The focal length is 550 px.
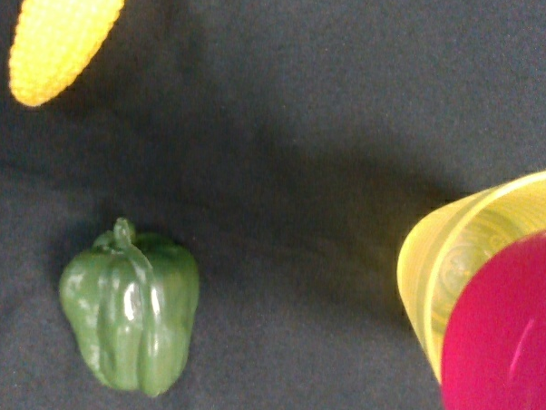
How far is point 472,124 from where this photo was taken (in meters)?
0.228

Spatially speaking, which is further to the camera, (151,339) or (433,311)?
(433,311)

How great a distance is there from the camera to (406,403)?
0.752ft

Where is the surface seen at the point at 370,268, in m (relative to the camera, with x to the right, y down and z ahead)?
(0.040, 0.026, 0.229)

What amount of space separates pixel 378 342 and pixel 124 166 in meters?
0.128

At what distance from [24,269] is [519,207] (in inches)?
7.80

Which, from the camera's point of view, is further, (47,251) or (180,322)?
(47,251)

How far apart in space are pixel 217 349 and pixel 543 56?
0.180 meters

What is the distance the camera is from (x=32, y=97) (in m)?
0.215

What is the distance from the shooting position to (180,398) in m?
0.231

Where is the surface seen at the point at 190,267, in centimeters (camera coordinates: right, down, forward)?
(-3.1, 2.3, 20.3)

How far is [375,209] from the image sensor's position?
22.9 cm

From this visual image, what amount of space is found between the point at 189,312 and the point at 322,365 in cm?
6.5

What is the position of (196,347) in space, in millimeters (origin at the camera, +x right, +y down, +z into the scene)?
(-32, 60, 231)

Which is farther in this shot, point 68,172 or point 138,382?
point 68,172

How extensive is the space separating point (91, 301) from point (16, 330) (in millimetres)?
62

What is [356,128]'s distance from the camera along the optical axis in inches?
9.00

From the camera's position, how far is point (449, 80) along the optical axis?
22.8cm

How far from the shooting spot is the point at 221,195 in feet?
0.754

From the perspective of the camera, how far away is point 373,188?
22.9 centimetres

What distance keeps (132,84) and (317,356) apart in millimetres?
137
